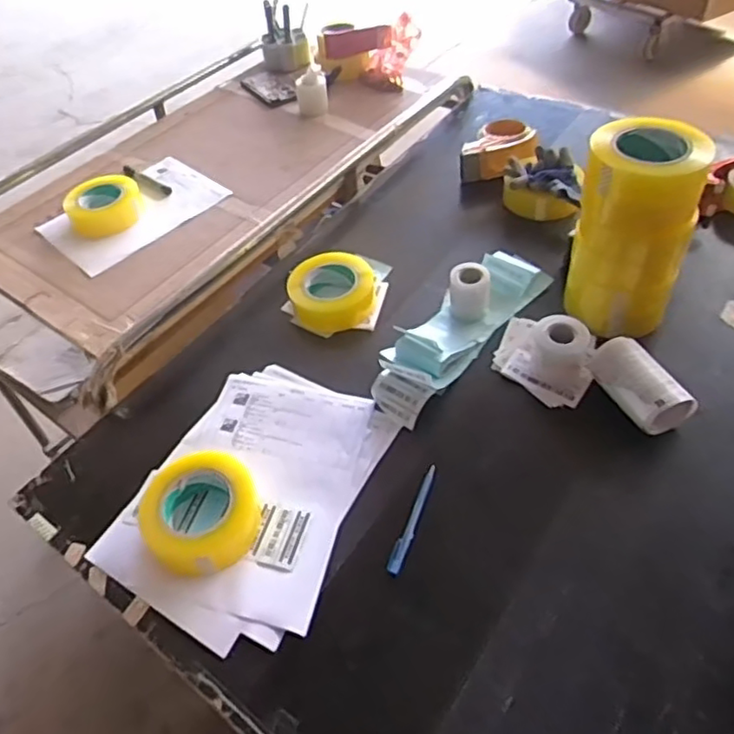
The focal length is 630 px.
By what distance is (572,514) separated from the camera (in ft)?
2.38

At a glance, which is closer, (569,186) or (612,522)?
(612,522)

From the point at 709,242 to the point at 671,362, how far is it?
27.0cm

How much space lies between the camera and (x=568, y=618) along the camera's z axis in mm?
659

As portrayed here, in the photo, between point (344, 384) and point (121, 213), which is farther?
point (121, 213)

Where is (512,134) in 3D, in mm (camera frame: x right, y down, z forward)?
(286, -462, 1220)

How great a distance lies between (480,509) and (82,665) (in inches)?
50.55

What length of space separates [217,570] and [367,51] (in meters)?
1.29

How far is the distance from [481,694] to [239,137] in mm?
1146

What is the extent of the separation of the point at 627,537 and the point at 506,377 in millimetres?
249

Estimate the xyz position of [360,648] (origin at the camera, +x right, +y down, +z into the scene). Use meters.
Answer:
(-0.008, 0.270, 0.649)

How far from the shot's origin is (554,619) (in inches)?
26.05

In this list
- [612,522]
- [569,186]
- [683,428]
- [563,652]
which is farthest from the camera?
[569,186]

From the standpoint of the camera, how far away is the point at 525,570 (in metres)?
0.70

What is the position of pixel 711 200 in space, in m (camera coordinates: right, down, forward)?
(0.569, -0.279, 1.057)

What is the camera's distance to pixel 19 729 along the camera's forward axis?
1483 mm

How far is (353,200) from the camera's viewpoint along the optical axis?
47.50 inches

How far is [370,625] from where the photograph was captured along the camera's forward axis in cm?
66.4

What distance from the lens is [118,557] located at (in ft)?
2.40

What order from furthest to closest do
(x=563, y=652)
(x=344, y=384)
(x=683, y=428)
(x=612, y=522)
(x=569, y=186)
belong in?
(x=569, y=186) → (x=344, y=384) → (x=683, y=428) → (x=612, y=522) → (x=563, y=652)

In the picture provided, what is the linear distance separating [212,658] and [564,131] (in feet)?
4.16

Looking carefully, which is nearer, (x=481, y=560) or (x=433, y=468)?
(x=481, y=560)

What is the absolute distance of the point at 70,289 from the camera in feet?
3.30
